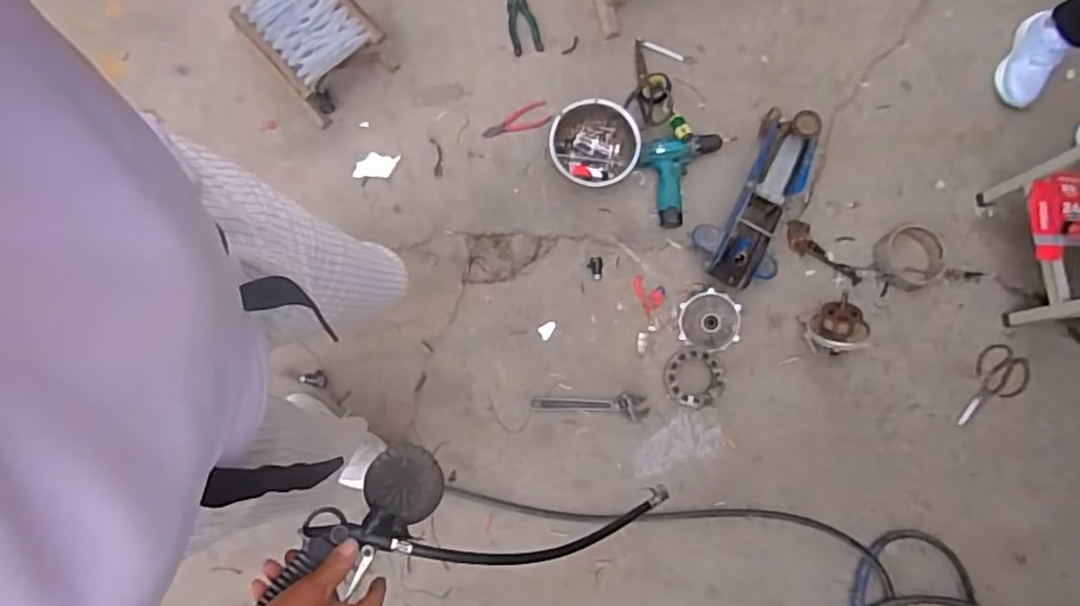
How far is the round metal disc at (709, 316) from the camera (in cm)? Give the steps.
Opposite edges: (677, 319), (741, 319)
Physical size parallel to the image plane ≈ 13.1 cm
Size in the image = 741 - 677 = 64 px
Focal length ≈ 660 px
Depth = focal length · physical size / size in the image = 660 · 13.1 / 64 = 135.1 cm
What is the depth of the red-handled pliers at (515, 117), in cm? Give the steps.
Opposite edges: (483, 131), (544, 105)
Physical size parallel to the image plane ≈ 14.2 cm
Size in the image = √((544 - 483)² + (131 - 105)²) = 66 px
Depth = focal length · physical size / size in the image = 660 · 14.2 / 66 = 142.0 cm
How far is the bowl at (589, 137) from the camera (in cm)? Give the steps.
Opposite edges: (547, 142), (641, 142)
Physical size parallel to the image plane ≈ 19.7 cm
Size in the image = 641 - 547 = 94 px
Depth = focal length · physical size / size in the image = 660 · 19.7 / 94 = 138.3 cm
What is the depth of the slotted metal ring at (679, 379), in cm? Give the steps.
Opposite edges: (662, 378), (724, 378)
Physical size parallel to the image plane ≈ 12.3 cm
Size in the image = 724 - 662 = 62 px
Depth = focal length · physical size / size in the image = 660 · 12.3 / 62 = 130.9 cm
